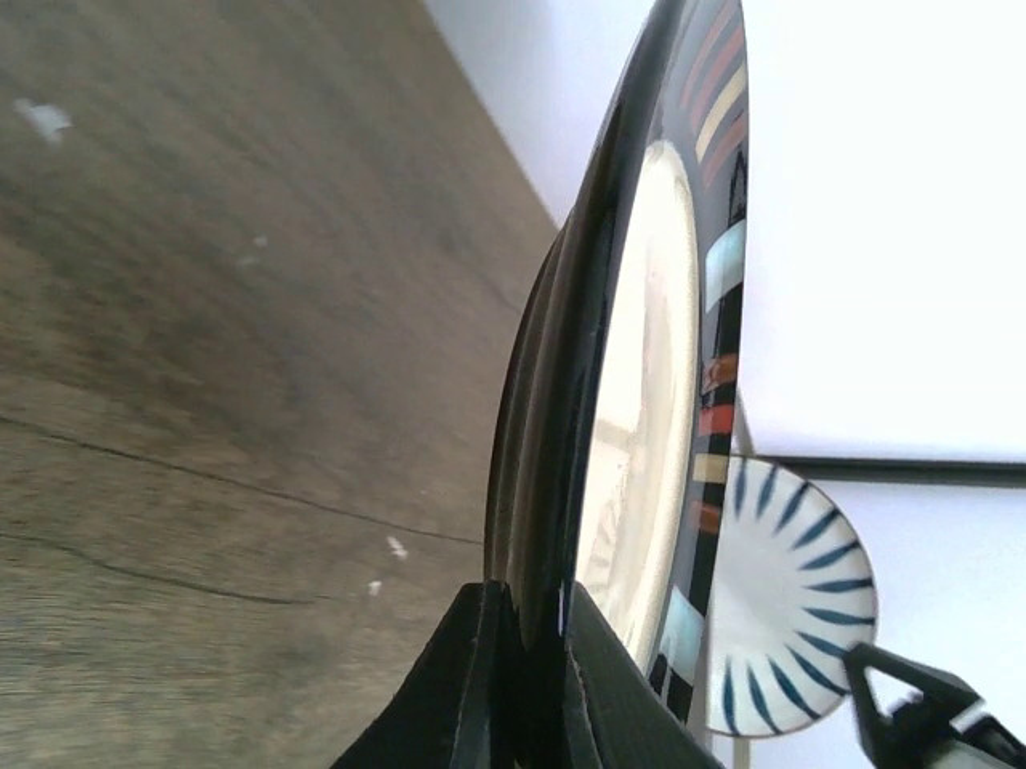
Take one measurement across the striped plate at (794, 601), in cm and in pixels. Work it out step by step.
Actual size ≈ 18.4 cm
Edges: (779, 734), (807, 481)
Apparent size = √((807 - 779)² + (734 - 481)²) = 255 px
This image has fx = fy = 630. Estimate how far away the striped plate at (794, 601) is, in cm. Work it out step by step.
Depth = focal length · actual size / apparent size = 630 · 18.4 / 255 = 45.5 cm
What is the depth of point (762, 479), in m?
0.497
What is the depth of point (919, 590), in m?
0.836
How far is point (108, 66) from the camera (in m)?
0.152
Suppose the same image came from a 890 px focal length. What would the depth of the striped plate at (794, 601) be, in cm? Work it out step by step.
Depth = focal length · actual size / apparent size = 890 · 18.4 / 255 = 64.2 cm
